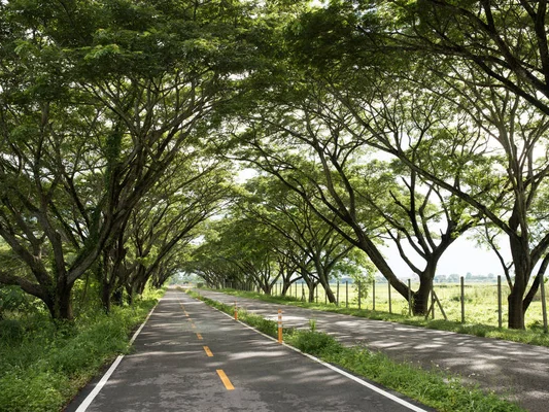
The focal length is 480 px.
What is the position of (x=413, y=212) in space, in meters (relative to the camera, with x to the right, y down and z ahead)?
(7.10, 0.34, 24.29)

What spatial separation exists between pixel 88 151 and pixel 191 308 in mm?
17206

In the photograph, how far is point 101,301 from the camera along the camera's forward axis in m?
23.4

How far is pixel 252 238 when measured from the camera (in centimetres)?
4270

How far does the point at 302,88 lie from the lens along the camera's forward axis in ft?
61.0

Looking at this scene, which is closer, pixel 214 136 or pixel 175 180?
pixel 214 136

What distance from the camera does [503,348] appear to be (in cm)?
1242

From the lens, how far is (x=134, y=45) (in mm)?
10941

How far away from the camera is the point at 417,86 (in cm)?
1898

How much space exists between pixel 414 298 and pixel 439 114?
32.2 ft

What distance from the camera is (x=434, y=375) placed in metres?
8.02

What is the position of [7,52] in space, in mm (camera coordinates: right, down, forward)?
(-6847, -3955, 12533)

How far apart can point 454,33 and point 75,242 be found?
1764 centimetres

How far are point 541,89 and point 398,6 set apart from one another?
4.06 meters

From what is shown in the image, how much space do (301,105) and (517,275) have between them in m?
11.1

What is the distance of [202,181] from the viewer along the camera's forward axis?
29846mm

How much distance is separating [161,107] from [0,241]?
35.1 m

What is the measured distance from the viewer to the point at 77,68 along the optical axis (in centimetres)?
1115

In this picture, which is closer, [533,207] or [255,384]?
[255,384]

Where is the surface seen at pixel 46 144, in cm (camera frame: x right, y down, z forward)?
(-815, -220, 1745)

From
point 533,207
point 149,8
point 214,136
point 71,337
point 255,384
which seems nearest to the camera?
point 255,384

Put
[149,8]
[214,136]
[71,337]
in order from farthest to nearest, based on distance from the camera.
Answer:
1. [214,136]
2. [71,337]
3. [149,8]

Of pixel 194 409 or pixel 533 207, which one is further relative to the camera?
pixel 533 207
